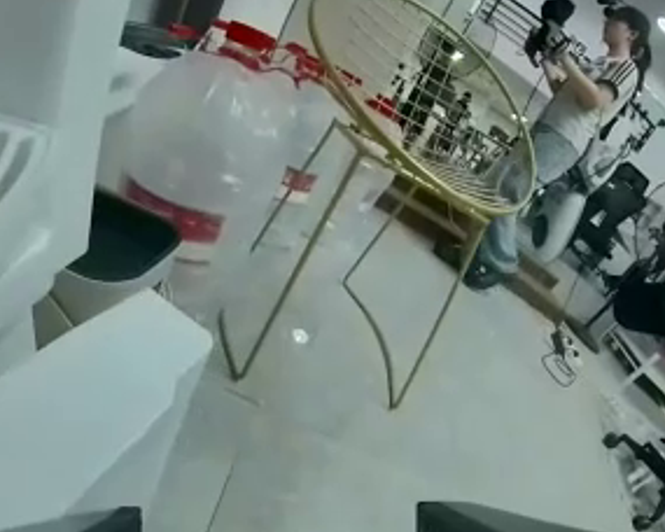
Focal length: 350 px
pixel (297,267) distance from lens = 22.1 inches
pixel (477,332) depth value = 54.3 inches
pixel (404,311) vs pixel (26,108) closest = pixel (26,108)
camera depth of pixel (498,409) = 39.1 inches
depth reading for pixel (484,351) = 50.0 inches
